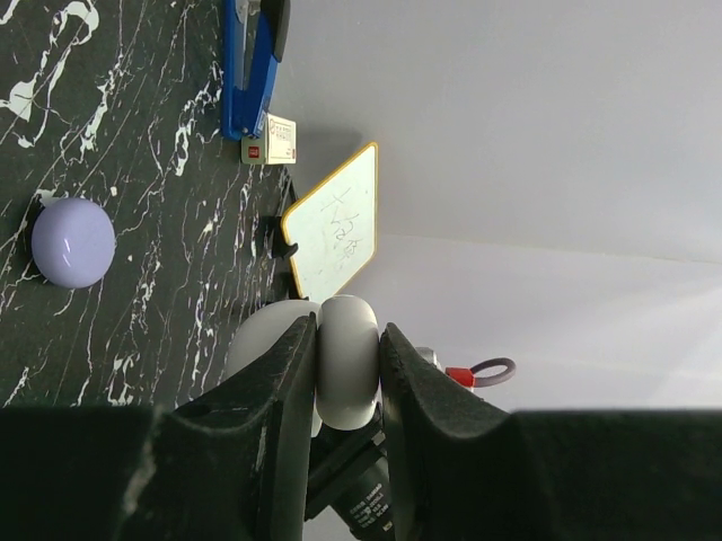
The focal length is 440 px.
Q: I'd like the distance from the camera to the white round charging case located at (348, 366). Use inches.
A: 5.1 inches.
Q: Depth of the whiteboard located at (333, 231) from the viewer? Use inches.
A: 28.6 inches.
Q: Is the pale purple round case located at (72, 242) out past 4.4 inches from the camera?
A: Yes.
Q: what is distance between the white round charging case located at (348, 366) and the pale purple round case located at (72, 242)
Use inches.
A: 7.0 inches.
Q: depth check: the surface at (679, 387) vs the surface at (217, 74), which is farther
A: The surface at (679, 387).
